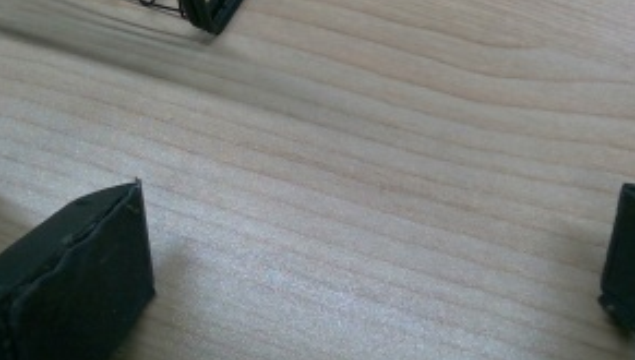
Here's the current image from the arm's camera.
Question: depth from camera for the spot at x=276, y=138
Answer in cm. Reply in plain English.
Answer: Approximately 11.3 cm.

Question: Distance between the spot at x=614, y=166 and the spot at x=223, y=332 please
Answer in cm. Reply in plain English.
Answer: Close to 9.3 cm.

Question: For my depth test, please say which of the spot at x=430, y=343 and the spot at x=265, y=99 is the farther object. Reply in plain English.
Answer: My answer is the spot at x=265, y=99.

Question: 4 cm — is the spot at x=149, y=276 closer than that to the camera? Write 1 for yes and 0 for no.
Answer: 0

Question: Range to the spot at x=614, y=166? Answer in cm. Reply in plain English.
Answer: Somewhere near 10.6 cm.

Question: Tell me the distance between the spot at x=492, y=262 and the spot at x=430, y=343. Answer in cm. Reply in plain English.
Answer: I get 2.1 cm.

